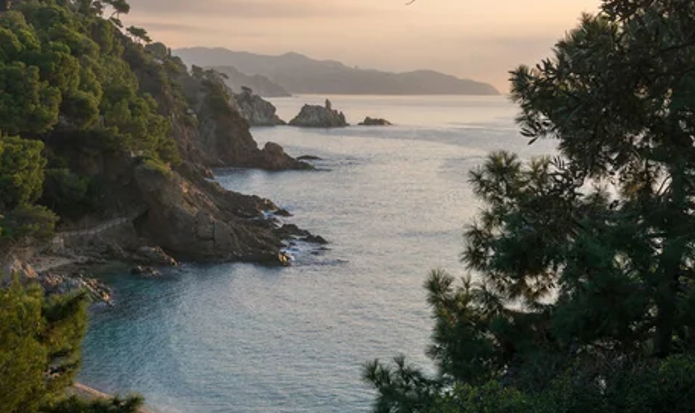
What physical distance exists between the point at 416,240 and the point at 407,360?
19453 mm

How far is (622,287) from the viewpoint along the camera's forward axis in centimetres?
1118

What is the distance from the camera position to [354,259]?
4032cm

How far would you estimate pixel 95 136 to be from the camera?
40537 mm

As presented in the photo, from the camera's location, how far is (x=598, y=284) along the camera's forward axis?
36.3 feet

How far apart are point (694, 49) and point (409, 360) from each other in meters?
21.3

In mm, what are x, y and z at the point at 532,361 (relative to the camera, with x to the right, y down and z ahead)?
(2771, 2326, 11797)

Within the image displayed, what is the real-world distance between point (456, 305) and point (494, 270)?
3.58 ft

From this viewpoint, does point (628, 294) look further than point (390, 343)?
No

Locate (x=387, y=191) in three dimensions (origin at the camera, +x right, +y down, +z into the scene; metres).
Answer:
(3.37, -1.28, 65.19)

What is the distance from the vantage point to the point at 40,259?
33.9 meters

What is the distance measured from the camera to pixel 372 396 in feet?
78.8

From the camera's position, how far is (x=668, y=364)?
9.26 meters

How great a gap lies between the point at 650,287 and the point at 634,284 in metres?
0.23

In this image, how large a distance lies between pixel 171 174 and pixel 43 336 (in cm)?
2908

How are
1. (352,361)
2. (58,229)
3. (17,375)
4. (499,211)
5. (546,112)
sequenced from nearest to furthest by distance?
1. (546,112)
2. (17,375)
3. (499,211)
4. (352,361)
5. (58,229)

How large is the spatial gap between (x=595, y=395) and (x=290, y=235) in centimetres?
3632

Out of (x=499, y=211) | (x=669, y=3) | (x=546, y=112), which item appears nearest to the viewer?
(x=669, y=3)

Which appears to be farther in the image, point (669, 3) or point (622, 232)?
point (622, 232)

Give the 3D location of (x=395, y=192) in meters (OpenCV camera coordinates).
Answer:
(3.96, -1.14, 64.40)

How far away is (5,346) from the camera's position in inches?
434

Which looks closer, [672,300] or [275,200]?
[672,300]

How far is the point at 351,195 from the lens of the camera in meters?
62.0
